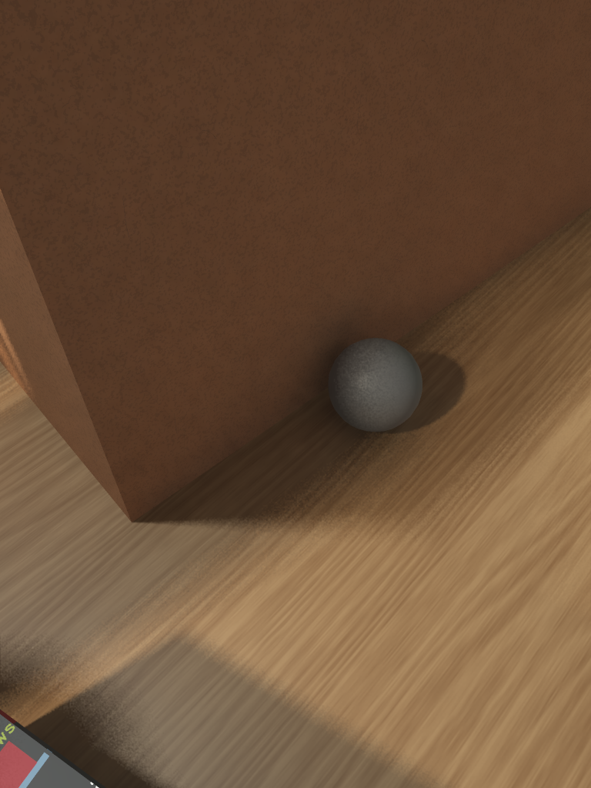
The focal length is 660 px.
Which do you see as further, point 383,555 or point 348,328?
point 348,328

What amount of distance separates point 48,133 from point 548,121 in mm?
241

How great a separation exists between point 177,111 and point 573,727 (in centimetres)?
21.8

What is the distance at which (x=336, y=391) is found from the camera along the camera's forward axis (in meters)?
0.270

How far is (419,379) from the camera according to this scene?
0.270 m

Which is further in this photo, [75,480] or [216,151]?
[75,480]

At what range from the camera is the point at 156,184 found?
17.7 cm

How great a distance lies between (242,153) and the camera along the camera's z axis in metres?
0.191

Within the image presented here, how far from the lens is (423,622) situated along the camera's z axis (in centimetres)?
23.3

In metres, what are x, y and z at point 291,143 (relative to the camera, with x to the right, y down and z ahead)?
(-0.001, -0.077, 0.202)

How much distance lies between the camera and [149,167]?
0.173 meters

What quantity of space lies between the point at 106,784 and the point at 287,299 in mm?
170

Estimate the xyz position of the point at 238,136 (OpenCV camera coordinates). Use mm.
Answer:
(-16, -73, 187)

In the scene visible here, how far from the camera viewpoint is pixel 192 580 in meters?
0.244

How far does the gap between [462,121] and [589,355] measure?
0.431ft

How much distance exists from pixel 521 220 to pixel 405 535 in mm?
187

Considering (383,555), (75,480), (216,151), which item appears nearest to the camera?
(216,151)

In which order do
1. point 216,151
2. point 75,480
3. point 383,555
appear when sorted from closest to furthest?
1. point 216,151
2. point 383,555
3. point 75,480

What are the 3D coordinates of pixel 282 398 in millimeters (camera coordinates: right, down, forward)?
(-6, 2, 284)

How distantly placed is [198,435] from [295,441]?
48 mm

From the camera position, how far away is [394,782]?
20.0 cm

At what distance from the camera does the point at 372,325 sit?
0.988 ft
